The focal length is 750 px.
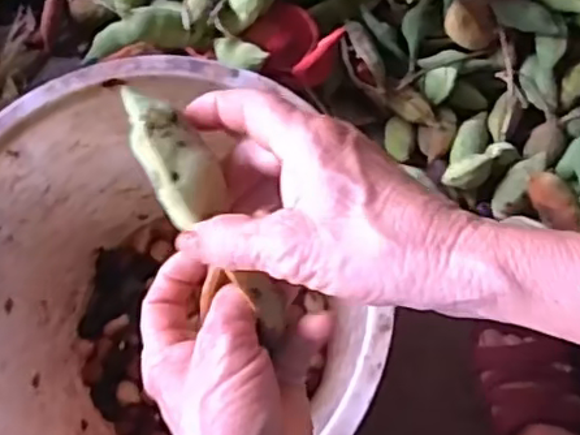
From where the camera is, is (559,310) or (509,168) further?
(509,168)

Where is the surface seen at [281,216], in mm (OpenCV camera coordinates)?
(-3, -1, 302)

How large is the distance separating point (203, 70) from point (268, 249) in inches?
11.79

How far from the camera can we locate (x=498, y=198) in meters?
0.709

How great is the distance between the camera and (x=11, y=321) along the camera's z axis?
646 millimetres

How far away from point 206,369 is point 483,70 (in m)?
0.532

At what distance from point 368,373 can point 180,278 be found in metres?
0.153

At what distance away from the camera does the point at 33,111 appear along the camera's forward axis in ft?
1.879

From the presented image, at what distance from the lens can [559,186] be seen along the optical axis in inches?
26.75

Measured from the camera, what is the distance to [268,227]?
302 millimetres

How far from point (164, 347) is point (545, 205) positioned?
42.5 centimetres

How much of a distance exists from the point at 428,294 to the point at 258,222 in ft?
0.242

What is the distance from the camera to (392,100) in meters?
0.731

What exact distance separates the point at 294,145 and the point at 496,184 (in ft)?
1.542

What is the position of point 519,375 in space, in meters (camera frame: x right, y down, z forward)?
(0.204, 0.139, 0.666)

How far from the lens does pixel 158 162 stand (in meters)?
0.328

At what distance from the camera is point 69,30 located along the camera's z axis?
2.845 feet

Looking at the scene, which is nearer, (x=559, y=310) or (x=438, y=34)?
(x=559, y=310)

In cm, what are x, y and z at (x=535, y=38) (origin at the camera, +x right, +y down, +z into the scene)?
(24.8, -18.1, 74.4)

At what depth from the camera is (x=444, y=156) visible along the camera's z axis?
75.2 cm
